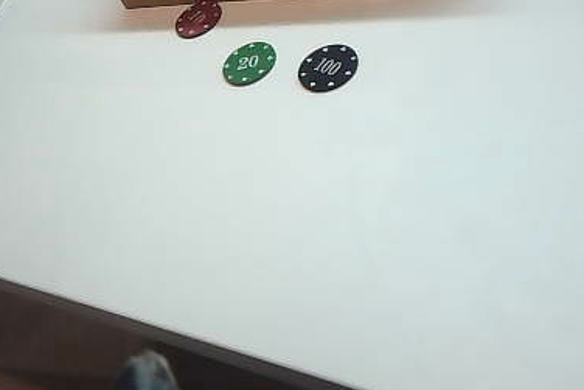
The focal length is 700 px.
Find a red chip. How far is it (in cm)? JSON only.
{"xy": [198, 17], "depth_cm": 53.9}
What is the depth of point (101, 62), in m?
0.558
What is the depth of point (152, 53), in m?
0.536
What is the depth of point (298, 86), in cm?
44.2
